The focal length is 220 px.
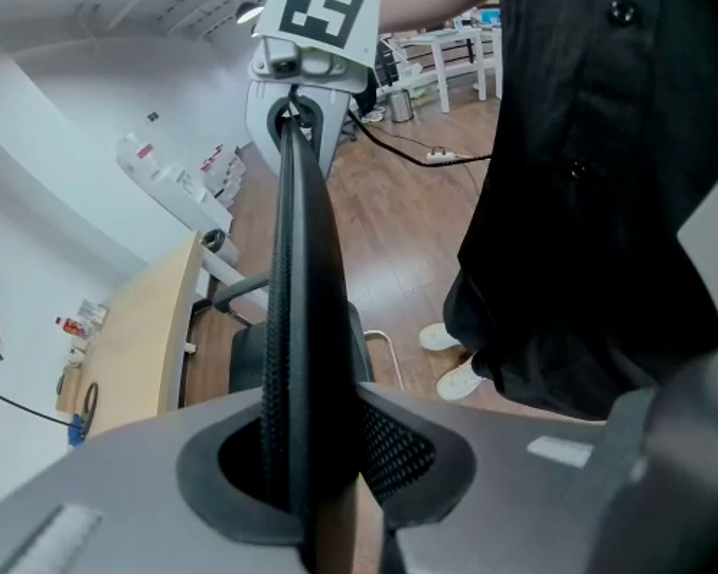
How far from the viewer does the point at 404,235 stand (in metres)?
1.30

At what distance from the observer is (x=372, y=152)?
6.006ft

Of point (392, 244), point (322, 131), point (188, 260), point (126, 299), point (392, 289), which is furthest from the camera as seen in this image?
point (392, 244)

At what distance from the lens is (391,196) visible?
1.49 m

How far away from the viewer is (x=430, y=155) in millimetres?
1541

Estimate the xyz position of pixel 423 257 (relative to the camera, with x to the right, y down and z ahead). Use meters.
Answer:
(0.360, -0.162, 1.204)

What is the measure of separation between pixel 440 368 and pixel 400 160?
1.58 metres

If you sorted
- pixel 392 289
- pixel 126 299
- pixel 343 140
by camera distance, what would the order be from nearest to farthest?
pixel 126 299, pixel 392 289, pixel 343 140

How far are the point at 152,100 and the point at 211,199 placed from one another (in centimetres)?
172.0

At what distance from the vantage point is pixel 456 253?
3.795 ft

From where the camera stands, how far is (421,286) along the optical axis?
113.1cm

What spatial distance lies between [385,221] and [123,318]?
149.6 centimetres

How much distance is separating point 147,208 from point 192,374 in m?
1.32

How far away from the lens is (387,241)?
132.0 centimetres

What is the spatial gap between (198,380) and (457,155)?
2587 mm

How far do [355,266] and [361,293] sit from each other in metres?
0.19

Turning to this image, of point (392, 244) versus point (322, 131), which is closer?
point (322, 131)

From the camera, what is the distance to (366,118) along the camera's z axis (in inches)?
84.67

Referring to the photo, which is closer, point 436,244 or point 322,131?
point 322,131

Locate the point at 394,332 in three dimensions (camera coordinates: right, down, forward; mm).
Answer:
(175, 222, 1065)

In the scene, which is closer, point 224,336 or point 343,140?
point 224,336

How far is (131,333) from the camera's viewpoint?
0.47 m

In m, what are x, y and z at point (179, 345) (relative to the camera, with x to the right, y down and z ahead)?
(-0.463, 0.164, 0.442)
